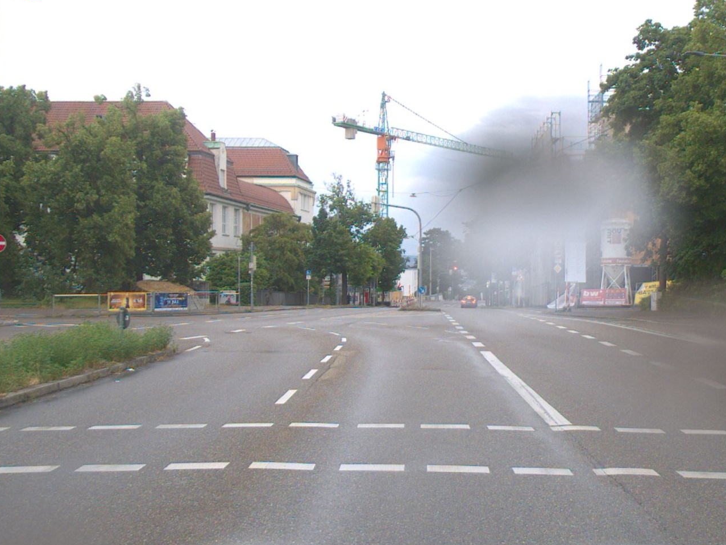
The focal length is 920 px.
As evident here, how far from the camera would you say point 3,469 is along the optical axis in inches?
302

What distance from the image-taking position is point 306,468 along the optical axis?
7355mm

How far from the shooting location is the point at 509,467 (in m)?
7.55

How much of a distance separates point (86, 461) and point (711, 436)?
19.4 feet

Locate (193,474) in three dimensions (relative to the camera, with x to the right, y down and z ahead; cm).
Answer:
(-132, 151, 735)

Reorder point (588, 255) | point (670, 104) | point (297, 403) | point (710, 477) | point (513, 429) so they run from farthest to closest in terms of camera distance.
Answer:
point (588, 255) → point (670, 104) → point (297, 403) → point (513, 429) → point (710, 477)

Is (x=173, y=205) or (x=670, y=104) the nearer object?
(x=670, y=104)

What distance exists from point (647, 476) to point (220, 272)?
63.3 metres

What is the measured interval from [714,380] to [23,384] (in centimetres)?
1053

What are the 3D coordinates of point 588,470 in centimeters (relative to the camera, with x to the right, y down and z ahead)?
(185, 155, 742)

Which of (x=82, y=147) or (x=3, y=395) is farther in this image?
(x=82, y=147)

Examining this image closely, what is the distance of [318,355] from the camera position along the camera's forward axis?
19.3 meters

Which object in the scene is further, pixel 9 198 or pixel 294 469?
pixel 9 198

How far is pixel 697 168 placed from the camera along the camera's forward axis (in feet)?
121

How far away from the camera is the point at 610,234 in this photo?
6957 centimetres

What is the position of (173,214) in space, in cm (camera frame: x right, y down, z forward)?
(-1203, -351, 5965)

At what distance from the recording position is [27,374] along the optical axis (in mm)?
12948

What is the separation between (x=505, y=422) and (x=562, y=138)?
6641 centimetres

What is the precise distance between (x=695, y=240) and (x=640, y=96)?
7.15 m

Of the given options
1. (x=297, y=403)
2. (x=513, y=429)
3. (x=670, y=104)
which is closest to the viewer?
(x=513, y=429)

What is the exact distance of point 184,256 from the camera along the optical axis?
62.4 metres

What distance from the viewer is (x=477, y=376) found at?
48.6 ft

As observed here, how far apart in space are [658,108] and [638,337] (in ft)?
61.8
